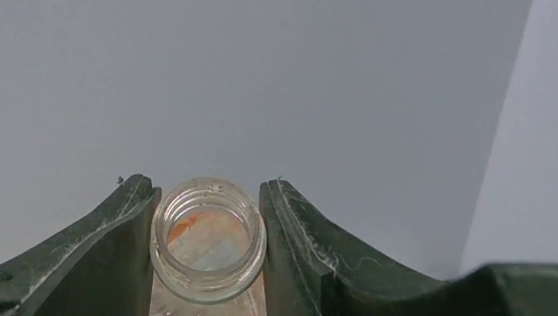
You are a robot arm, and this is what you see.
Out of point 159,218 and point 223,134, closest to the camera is point 159,218.
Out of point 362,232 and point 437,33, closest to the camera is point 437,33.
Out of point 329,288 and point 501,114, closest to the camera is point 329,288.
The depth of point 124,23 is 0.46 m.
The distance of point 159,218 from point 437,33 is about 0.48 m.
